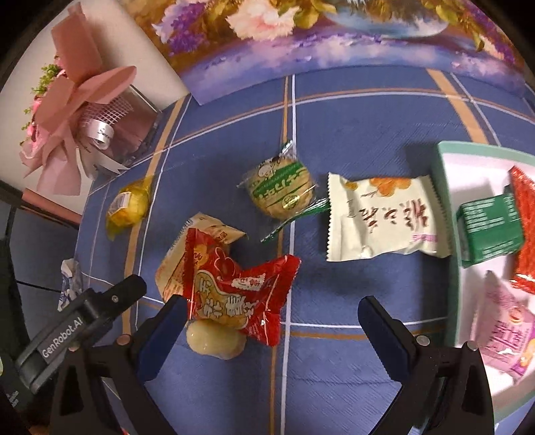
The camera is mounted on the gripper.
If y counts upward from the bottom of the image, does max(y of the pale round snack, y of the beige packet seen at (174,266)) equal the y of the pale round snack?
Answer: no
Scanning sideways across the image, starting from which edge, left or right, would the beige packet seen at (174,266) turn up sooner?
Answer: left
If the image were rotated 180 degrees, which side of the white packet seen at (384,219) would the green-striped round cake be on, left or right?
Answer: right
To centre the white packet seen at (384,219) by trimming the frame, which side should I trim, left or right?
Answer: left
